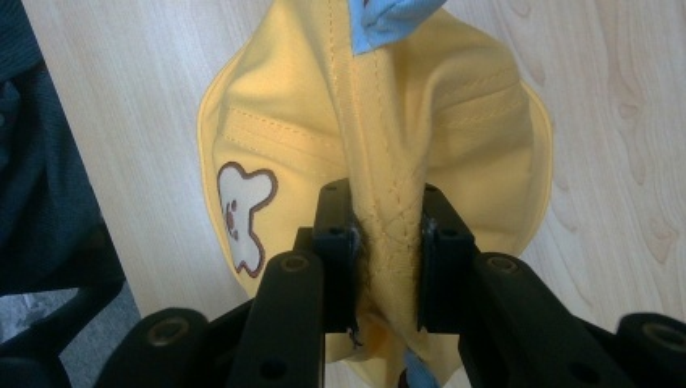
### I'd like to know the distance between the surface at (638,296) and the surface at (646,154). Measure in cm.
11.5 cm

### I'd like to know the distance between the surface at (400,173) and the surface at (667,212). Measure in cm.
31.2 cm

### I'd like to know the distance between the surface at (334,209) and the surface at (290,189). Measure in cm.
2.6 cm

### Depth check: which is nearer the camera, the surface at (70,160) or the surface at (667,212)?
the surface at (667,212)

### Could you figure out which of the surface at (646,154) and the surface at (334,209) is farther away?
the surface at (646,154)

### What is the range offset of the surface at (638,296) behind the surface at (290,189)? Measure in cm.
17.6 cm

